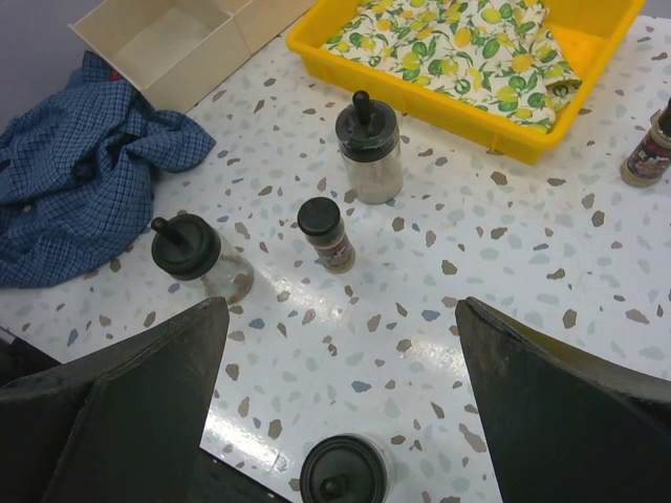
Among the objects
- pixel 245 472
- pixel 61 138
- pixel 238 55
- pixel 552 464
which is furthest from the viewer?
pixel 238 55

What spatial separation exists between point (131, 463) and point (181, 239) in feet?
1.073

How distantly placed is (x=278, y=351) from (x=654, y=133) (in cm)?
43.4

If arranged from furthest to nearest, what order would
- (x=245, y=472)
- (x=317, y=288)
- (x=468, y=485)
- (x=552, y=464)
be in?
1. (x=317, y=288)
2. (x=245, y=472)
3. (x=468, y=485)
4. (x=552, y=464)

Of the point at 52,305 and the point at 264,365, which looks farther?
the point at 52,305

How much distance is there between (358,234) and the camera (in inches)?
19.09

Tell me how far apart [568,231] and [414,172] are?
0.604 ft

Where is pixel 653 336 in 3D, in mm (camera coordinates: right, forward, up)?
(295, 388, -75)

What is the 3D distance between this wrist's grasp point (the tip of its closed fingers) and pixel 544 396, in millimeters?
79

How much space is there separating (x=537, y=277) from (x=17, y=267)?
2.032ft

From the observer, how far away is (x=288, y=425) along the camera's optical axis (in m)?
0.415

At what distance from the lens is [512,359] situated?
0.100 metres

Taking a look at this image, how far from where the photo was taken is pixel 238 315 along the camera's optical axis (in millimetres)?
471

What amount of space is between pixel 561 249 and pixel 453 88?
23.4 cm

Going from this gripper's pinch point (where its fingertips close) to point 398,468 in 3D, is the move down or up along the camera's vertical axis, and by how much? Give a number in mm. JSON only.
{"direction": "down", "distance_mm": 179}

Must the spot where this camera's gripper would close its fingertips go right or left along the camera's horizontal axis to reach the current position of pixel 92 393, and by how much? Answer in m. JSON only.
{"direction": "left", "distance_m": 0.043}

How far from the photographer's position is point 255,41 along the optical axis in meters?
0.617

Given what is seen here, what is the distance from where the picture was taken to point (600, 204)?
44.7 centimetres

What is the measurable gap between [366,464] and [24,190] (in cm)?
53.8

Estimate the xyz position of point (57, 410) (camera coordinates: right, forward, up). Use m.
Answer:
(-0.045, 0.063, -0.024)

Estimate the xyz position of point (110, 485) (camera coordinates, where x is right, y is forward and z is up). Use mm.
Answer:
(-45, 78, -44)

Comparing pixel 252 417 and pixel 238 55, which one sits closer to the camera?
pixel 252 417

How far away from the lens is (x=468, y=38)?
0.503m

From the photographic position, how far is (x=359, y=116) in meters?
0.397

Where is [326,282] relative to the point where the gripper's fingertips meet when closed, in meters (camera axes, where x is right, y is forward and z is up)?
(-0.018, 0.318, -0.010)

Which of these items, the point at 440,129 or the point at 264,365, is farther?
the point at 440,129

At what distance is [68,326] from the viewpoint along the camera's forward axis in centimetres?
50.5
